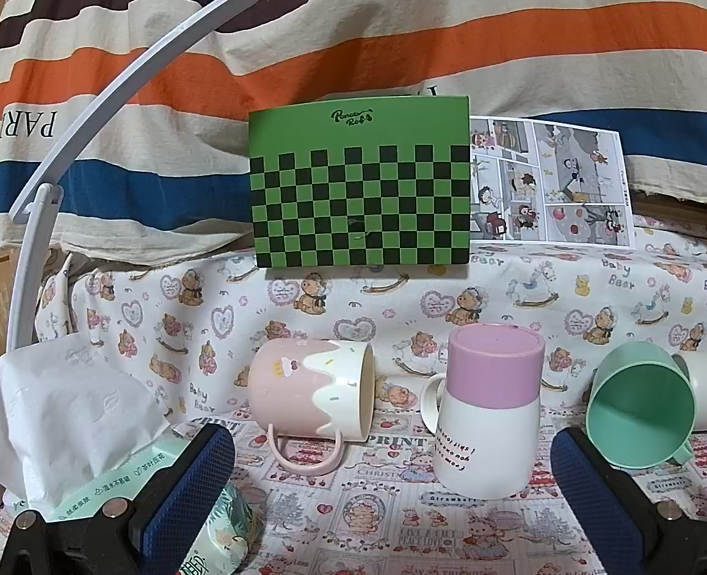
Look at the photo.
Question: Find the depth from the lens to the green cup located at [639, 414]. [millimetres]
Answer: Estimated at 239 mm.

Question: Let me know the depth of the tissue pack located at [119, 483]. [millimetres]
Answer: Approximately 151 mm.

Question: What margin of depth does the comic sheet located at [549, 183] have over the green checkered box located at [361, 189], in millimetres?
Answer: Approximately 93 mm.

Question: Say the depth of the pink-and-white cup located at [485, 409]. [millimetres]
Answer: 204 mm or so.

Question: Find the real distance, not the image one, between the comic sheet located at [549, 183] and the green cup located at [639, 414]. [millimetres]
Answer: ~263 mm

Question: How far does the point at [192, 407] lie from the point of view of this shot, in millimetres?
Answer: About 363 mm from the camera.

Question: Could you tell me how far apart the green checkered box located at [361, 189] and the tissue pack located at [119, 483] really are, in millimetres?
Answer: Roughly 251 mm.

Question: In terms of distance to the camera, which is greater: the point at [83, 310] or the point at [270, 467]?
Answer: Looks like the point at [83, 310].

